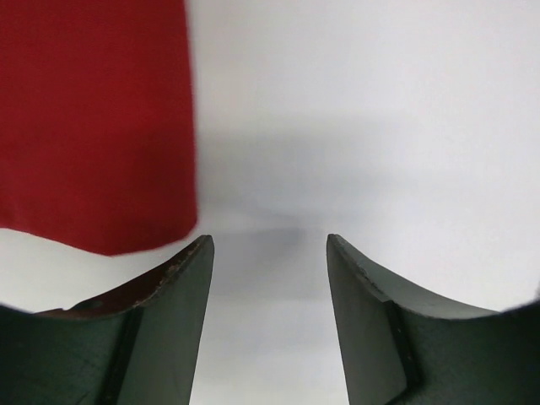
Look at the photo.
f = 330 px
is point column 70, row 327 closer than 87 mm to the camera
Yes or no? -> yes
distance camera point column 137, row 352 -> 66 mm
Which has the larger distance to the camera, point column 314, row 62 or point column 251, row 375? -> point column 251, row 375
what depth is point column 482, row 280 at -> 165 mm
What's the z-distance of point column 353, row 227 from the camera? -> 161 mm
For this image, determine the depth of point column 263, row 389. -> 211 mm
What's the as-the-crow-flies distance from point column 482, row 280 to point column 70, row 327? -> 181 mm
